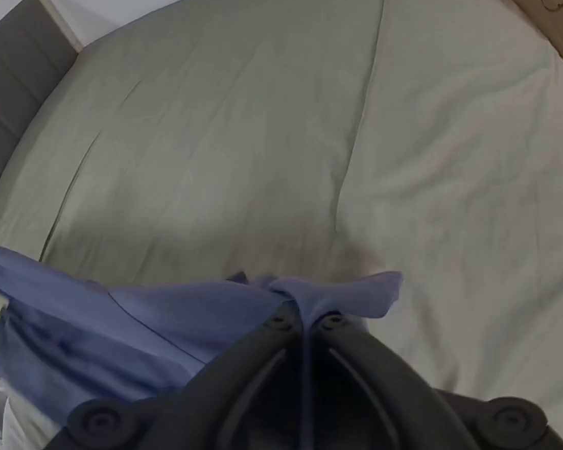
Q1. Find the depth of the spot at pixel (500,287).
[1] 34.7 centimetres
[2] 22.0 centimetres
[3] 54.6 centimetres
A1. 2

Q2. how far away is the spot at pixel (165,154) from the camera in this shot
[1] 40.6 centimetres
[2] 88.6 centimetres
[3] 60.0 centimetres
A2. 1

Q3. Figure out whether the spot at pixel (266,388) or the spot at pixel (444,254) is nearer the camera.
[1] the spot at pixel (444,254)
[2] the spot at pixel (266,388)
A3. 2

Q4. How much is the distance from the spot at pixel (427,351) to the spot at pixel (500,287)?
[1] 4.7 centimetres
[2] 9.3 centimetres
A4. 2

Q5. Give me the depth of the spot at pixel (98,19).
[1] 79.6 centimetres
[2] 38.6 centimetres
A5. 1

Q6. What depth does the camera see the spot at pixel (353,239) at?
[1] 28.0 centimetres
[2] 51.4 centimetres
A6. 1

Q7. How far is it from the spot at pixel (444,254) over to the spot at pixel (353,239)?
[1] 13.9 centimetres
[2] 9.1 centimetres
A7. 2

